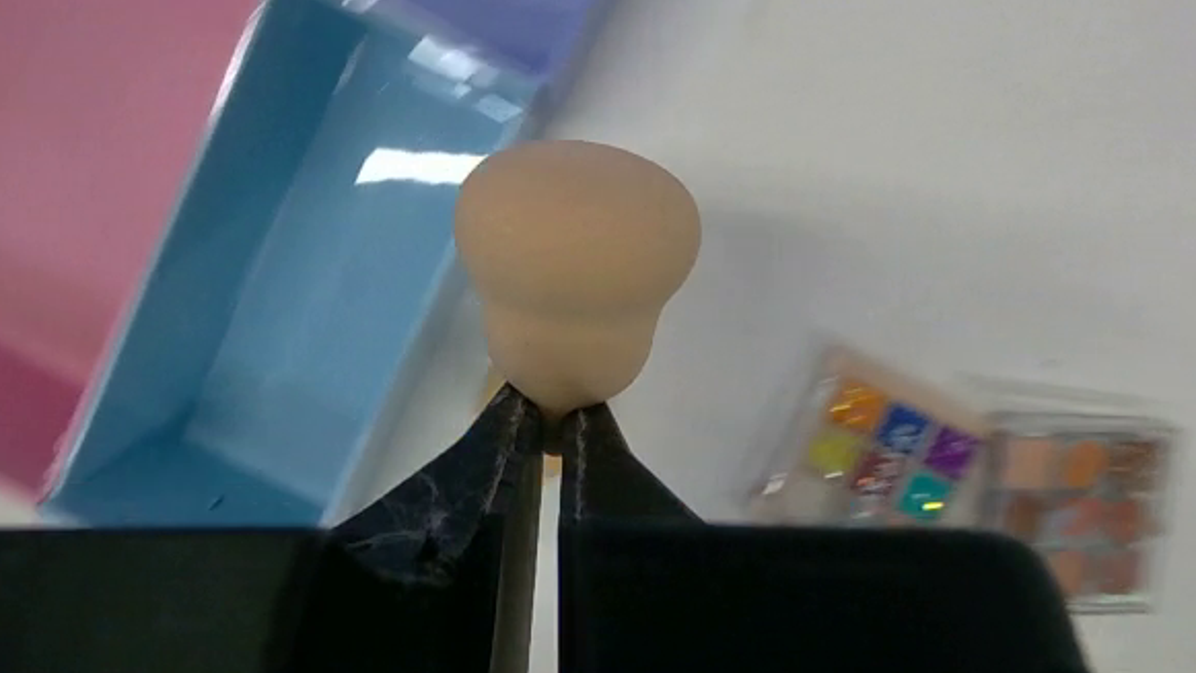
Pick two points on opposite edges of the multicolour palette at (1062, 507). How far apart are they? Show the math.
Real size ~ 6.6 cm
Edge pixels: (984, 498), (1160, 519)
Size in pixels = sqrt((1160 - 984)**2 + (519 - 498)**2) = 177 px
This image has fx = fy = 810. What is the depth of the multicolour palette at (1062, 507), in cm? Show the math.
Distance from the camera = focal length * real size / size in pixels = 810 * 6.6 / 177 = 30.2 cm
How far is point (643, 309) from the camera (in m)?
0.13
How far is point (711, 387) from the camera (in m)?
0.29
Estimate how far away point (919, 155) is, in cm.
28.1
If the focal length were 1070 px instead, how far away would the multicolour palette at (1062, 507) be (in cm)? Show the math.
Distance from the camera = focal length * real size / size in pixels = 1070 * 6.6 / 177 = 39.9 cm
